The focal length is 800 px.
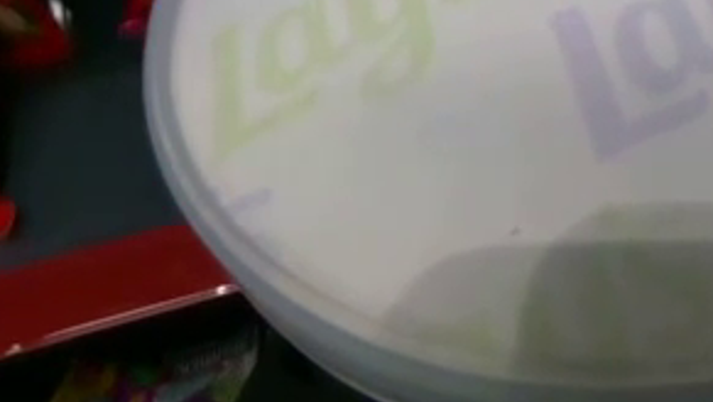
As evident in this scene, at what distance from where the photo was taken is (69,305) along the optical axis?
415mm

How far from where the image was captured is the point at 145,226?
0.402 metres

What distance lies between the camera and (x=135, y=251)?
1.321ft

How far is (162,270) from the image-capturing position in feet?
1.319

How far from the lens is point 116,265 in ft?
1.332

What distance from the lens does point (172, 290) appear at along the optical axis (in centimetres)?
40.3

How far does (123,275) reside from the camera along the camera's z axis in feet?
1.333

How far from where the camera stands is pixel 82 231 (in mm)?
416
